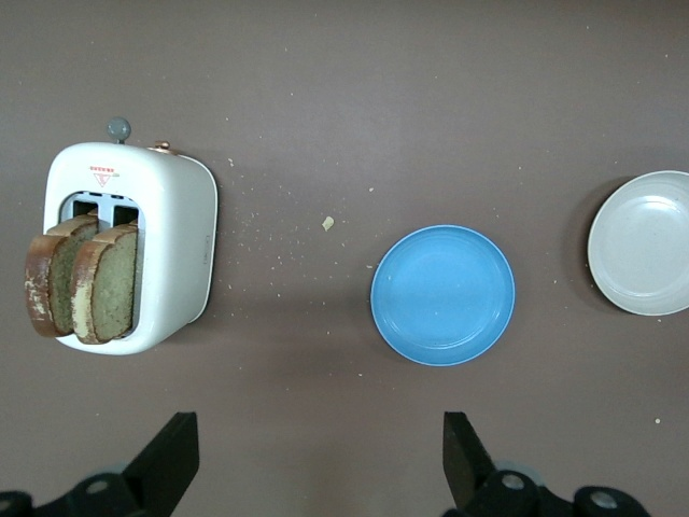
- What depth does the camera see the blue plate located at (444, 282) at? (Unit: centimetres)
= 58.9
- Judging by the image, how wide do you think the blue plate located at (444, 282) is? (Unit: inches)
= 7.8
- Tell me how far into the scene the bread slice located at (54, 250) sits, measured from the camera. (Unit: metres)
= 0.362
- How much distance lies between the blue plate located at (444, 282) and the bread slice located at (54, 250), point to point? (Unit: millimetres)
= 455
